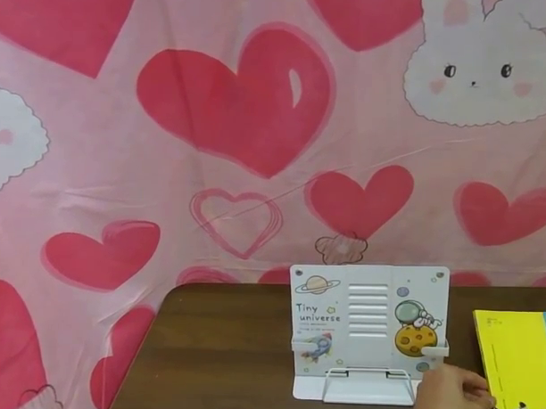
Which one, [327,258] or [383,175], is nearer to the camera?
[383,175]

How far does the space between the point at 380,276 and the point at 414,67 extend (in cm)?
29.0

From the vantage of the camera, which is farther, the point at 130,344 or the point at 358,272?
the point at 130,344

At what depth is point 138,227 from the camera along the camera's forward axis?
61.0 cm

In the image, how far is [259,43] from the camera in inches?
19.60

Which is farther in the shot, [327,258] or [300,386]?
[327,258]

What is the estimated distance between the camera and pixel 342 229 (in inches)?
25.57

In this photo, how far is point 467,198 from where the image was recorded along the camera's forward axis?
0.575m

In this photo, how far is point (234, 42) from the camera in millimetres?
507

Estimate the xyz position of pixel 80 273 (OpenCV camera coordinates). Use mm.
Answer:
(-266, 107, 604)

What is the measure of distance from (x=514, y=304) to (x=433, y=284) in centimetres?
24.4

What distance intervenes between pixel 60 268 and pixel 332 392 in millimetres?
415

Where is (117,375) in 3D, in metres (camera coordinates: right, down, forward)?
(-0.241, 0.297, 0.662)

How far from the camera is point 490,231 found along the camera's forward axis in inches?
23.81

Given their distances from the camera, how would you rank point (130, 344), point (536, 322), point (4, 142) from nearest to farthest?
1. point (4, 142)
2. point (536, 322)
3. point (130, 344)

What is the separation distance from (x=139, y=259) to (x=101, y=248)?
0.200ft

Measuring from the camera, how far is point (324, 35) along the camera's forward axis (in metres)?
0.467

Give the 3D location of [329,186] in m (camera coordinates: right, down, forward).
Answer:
(0.083, -0.030, 0.602)

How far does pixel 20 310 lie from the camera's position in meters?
0.486

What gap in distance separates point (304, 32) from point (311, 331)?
42.4cm

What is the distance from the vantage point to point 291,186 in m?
0.612

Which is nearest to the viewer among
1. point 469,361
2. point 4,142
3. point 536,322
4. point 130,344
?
point 4,142

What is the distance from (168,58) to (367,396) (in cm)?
53.6
